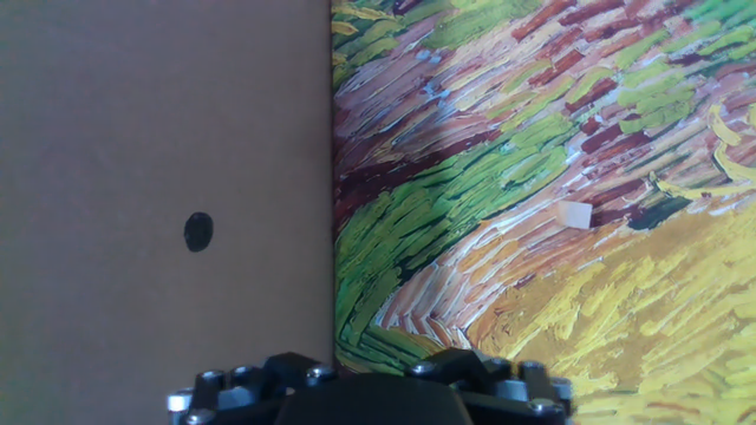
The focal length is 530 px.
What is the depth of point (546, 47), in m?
0.427
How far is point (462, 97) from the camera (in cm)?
42.6
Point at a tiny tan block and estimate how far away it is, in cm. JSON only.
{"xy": [573, 211], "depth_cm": 41.5}
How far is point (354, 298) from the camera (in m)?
0.420
